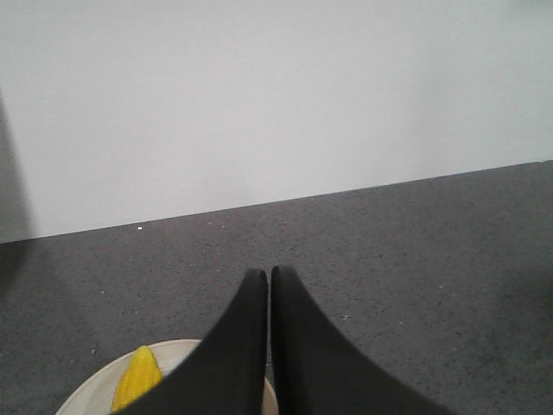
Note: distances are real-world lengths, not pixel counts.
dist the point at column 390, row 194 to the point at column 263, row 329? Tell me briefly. ~24.8 inches
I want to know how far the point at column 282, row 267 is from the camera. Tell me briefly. Around 4.4 inches.
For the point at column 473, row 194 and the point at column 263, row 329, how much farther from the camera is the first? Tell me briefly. By about 22.7 inches.
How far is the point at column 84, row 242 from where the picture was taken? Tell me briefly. Roughly 25.4 inches.
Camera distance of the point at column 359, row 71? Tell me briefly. Somewhere near 24.3 inches.
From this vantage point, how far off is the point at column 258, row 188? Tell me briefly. Close to 27.0 inches.
